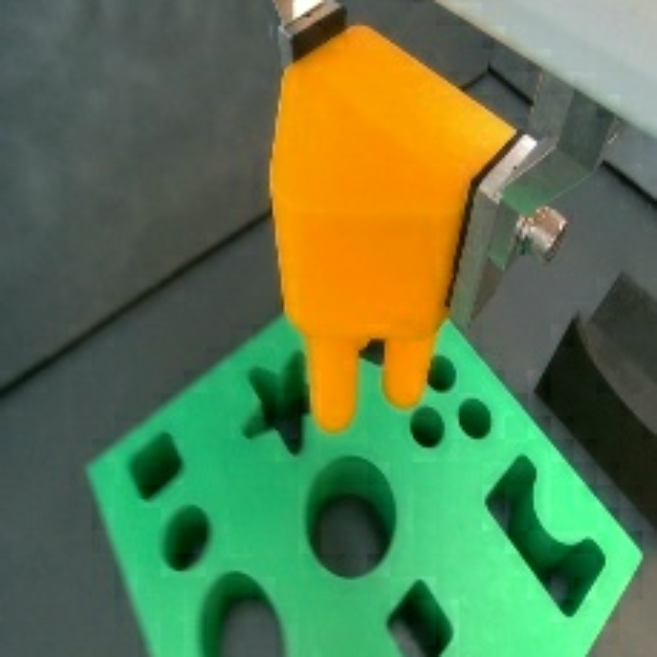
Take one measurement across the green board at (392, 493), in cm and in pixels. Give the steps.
True span ≈ 28.3 cm
Edge pixels: (96, 493), (589, 493)
Apparent span = 589 - 96 = 493 px
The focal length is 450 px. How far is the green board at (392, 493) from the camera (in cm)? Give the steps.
Distance from the camera = focal length * true span / apparent span = 450 * 28.3 / 493 = 25.8 cm
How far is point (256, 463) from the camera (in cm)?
26.2
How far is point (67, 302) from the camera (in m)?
0.342
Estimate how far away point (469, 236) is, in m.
0.115
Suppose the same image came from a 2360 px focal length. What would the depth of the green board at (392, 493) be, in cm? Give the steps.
Distance from the camera = focal length * true span / apparent span = 2360 * 28.3 / 493 = 135.5 cm
